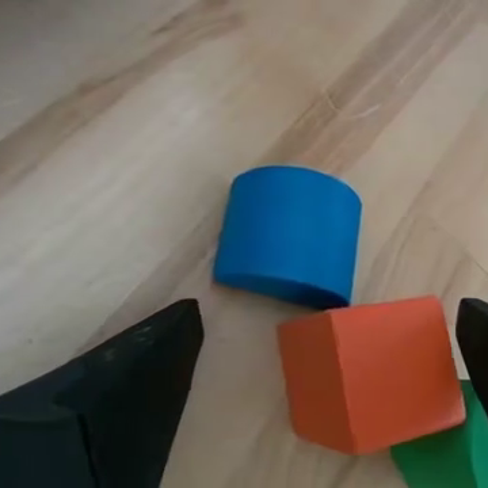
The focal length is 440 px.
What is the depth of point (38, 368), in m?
0.09
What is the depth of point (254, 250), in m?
0.10
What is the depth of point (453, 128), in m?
0.16
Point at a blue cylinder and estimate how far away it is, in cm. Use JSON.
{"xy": [285, 259], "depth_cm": 9.8}
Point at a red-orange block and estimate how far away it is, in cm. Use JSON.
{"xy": [366, 353], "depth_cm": 9.1}
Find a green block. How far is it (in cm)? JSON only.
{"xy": [457, 458], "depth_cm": 9.9}
